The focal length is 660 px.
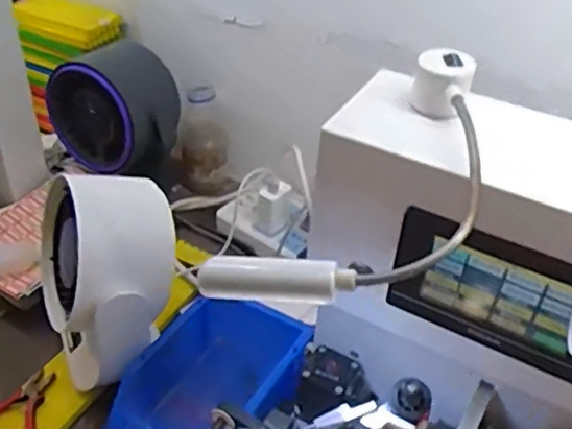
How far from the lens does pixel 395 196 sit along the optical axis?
0.434 meters

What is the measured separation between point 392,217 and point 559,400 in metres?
0.205

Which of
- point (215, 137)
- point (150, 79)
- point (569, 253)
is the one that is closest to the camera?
point (569, 253)

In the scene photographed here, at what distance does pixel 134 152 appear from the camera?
0.821 metres

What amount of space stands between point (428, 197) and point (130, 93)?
497mm

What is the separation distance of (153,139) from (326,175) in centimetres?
44.9

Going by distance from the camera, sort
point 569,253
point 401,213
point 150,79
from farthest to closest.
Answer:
point 150,79 > point 401,213 > point 569,253

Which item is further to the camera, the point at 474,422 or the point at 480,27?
the point at 480,27

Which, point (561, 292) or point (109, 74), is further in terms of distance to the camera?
point (109, 74)

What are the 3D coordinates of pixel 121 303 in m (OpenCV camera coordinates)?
(-0.148, 0.080, 0.587)

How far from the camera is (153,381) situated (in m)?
0.652

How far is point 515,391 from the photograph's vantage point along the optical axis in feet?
1.705

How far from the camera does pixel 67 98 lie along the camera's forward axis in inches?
34.16

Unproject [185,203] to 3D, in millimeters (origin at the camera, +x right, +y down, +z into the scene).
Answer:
(-143, -16, 932)

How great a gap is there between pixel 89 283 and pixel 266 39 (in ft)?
1.412

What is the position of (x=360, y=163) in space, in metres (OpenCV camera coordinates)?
(0.048, -0.033, 0.436)

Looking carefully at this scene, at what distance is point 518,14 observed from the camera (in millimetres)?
692

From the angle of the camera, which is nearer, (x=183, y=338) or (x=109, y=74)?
(x=183, y=338)

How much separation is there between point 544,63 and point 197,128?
46.0cm

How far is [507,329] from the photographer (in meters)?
0.442

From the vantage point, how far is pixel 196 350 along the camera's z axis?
2.344ft

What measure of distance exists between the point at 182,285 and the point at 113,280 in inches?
7.19

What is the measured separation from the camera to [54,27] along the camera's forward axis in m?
0.931
